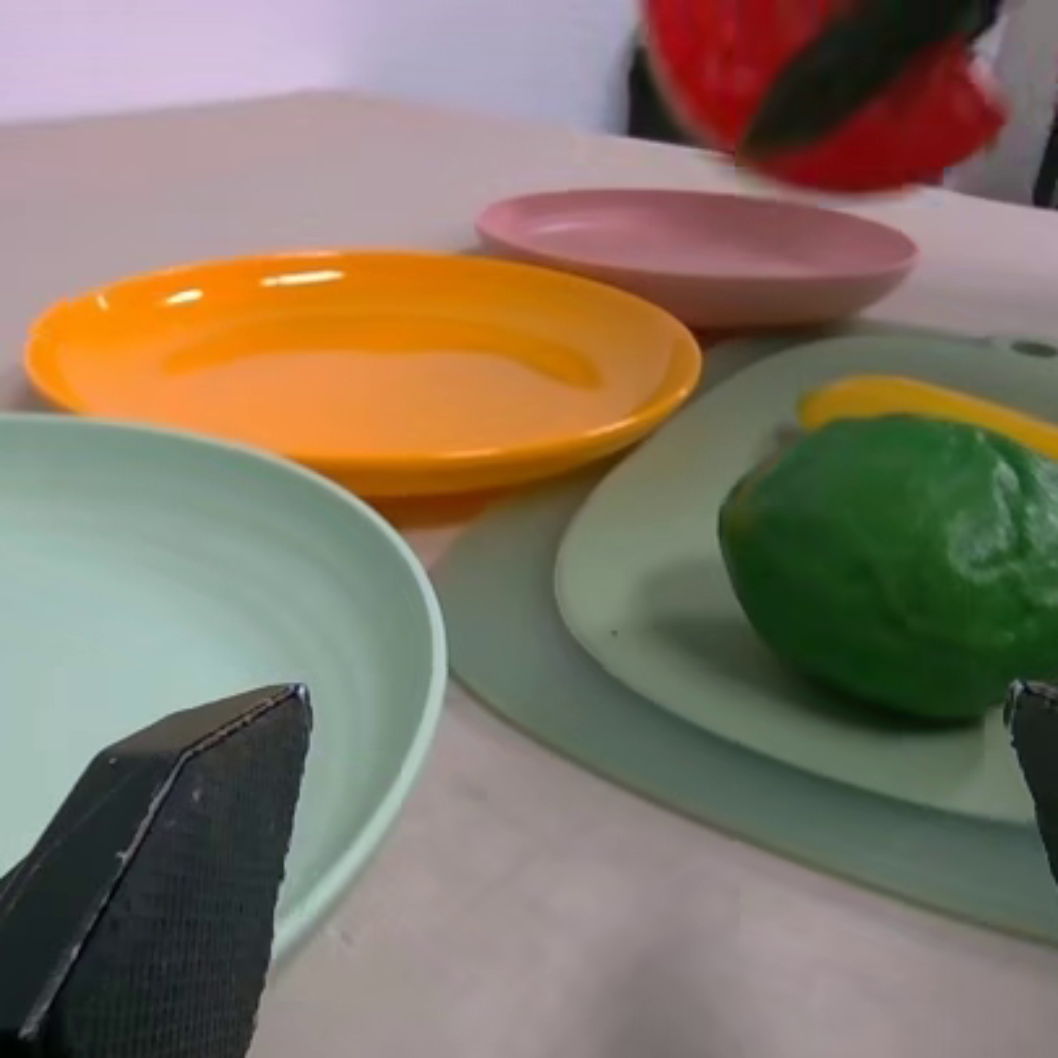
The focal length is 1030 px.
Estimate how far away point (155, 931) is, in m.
0.068
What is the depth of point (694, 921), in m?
0.148
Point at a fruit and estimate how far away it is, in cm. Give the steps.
Location: (913, 558)
Endpoints: (851, 694), (983, 431)
Span in the image = √((983 - 851)² + (694 - 431)²) = 294 px
Physical span ≈ 4.9 cm
Depth = focal length · physical span / span in the image = 1030 · 4.9 / 294 = 17.2 cm
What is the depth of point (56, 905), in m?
0.063
